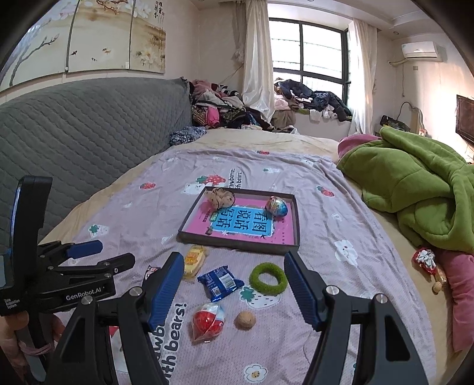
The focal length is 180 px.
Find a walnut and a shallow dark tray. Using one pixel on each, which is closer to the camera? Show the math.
Walnut: at (245, 319), depth ~ 25.2 cm
Shallow dark tray: at (237, 241), depth ~ 42.4 cm
Compare the depths: 25.2 < 42.4
Answer: walnut
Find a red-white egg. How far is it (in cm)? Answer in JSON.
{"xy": [208, 321], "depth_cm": 22.5}
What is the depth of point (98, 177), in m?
0.689
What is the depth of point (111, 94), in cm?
69.1
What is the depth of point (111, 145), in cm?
76.2
